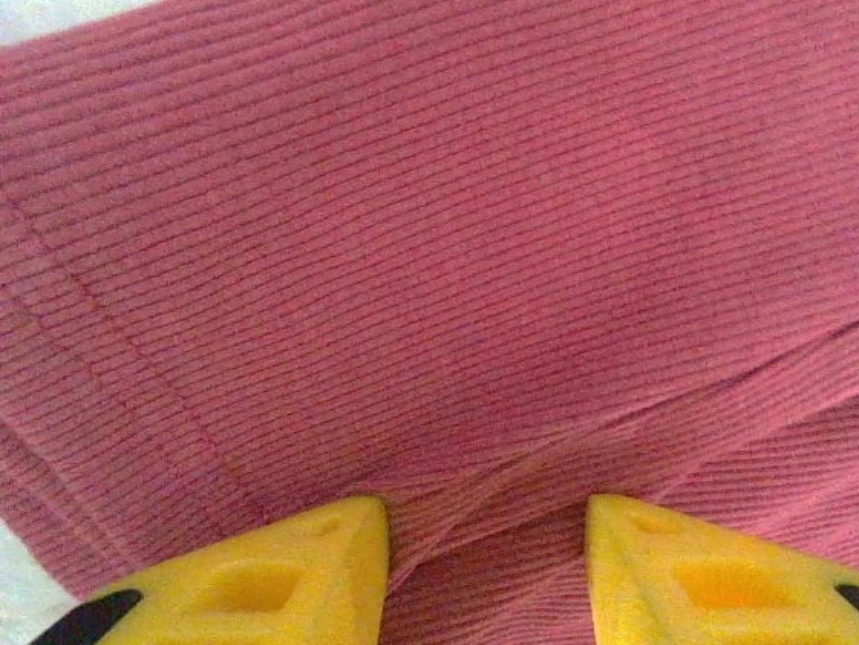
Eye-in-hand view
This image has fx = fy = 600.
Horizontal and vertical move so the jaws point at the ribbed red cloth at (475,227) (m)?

left 0.00 m, up 0.05 m

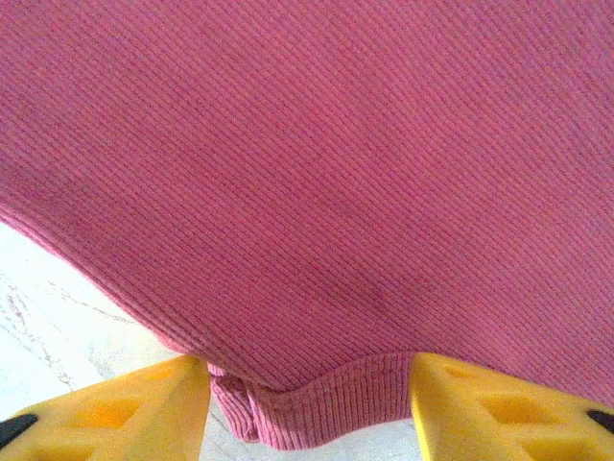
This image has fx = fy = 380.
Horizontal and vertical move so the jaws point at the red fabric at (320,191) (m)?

right 0.00 m, up 0.04 m

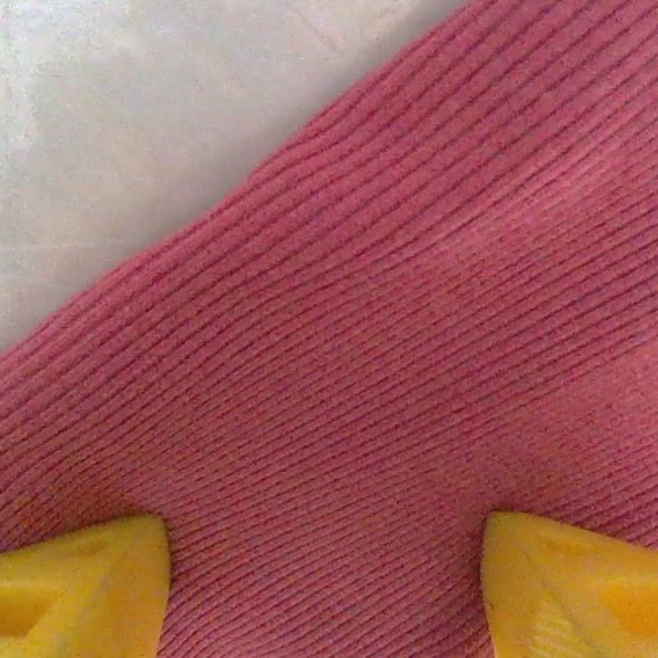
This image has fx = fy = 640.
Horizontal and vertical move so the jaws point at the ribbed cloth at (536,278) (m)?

right 0.02 m, up 0.04 m

